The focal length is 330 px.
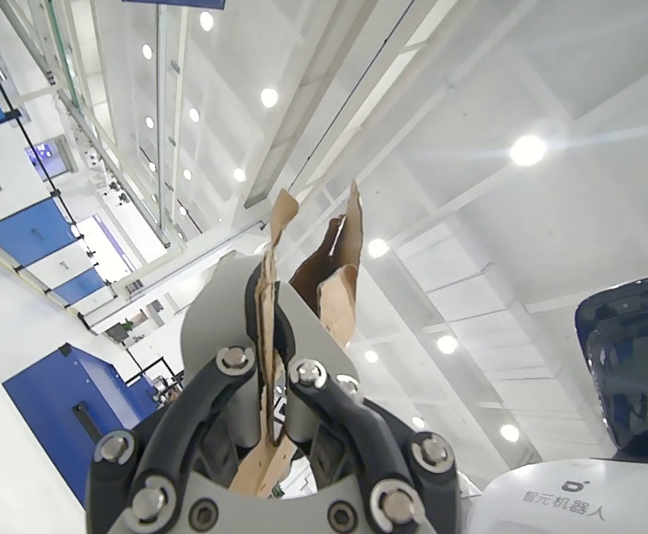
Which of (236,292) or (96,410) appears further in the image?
(96,410)

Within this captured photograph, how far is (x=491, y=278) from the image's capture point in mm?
3956

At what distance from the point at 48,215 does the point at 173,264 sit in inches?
96.97

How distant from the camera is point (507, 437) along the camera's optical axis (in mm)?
5088

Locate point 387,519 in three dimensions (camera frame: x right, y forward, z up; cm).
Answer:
(1.2, 5.7, -4.6)

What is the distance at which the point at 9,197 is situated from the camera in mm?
3074

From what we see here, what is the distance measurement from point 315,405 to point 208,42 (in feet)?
18.094

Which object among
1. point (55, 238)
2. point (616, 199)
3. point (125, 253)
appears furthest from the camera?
point (125, 253)

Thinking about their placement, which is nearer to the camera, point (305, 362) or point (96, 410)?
point (305, 362)

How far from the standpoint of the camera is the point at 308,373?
0.087 metres

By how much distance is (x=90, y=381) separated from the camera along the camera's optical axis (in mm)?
641

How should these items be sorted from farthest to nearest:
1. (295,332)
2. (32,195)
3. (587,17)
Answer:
1. (32,195)
2. (587,17)
3. (295,332)

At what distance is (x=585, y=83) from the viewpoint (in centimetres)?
267.8

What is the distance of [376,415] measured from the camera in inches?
3.19

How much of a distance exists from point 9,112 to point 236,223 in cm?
395.5

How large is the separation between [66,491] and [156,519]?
2.357ft

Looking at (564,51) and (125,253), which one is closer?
(564,51)

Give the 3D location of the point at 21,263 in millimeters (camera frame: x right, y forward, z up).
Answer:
(-4090, 3797, 75)

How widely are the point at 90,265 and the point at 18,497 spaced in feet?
18.680

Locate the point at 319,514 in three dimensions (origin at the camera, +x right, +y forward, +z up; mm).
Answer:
(-1, 58, -46)

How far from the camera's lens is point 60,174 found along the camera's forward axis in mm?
5268

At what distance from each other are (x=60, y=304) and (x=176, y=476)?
6645 millimetres

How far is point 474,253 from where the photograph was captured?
3946mm
